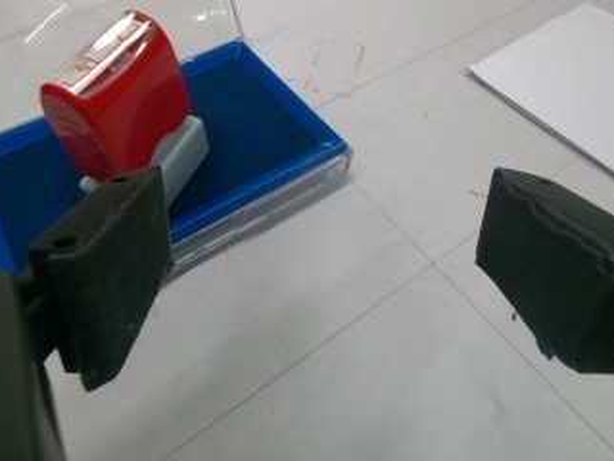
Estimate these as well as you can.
1. the depth at the spot at x=434, y=25?
About 238mm.
2. closest to cam between the stamp seen at x=116, y=95 and the spot at x=259, y=108?
The stamp seen at x=116, y=95.
3. So how far away from us is the spot at x=388, y=239 in this picture?
About 163mm.
4. Could you check which is nearer to the camera, the paper seen at x=611, y=87 or the spot at x=407, y=283?
The spot at x=407, y=283.
5. What's the distance from my viewpoint to the spot at x=446, y=323?
About 146mm.
